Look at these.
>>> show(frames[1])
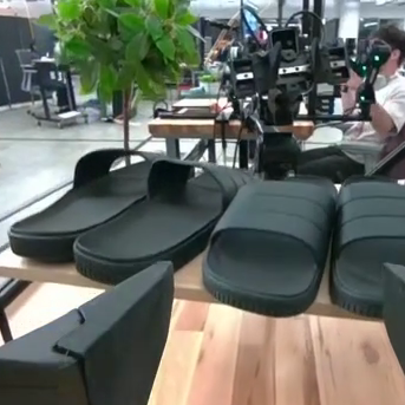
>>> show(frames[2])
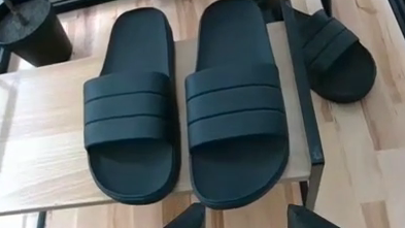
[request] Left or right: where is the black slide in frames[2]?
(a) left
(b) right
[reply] a
